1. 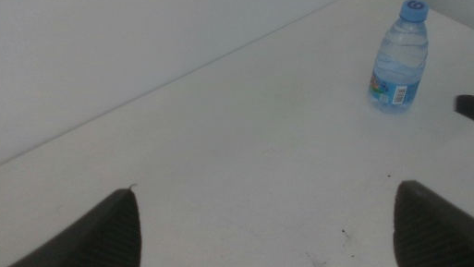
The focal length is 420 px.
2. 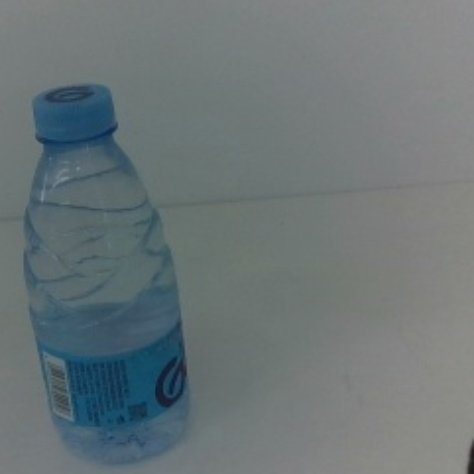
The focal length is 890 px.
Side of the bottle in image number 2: left.
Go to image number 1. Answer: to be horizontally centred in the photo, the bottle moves left.
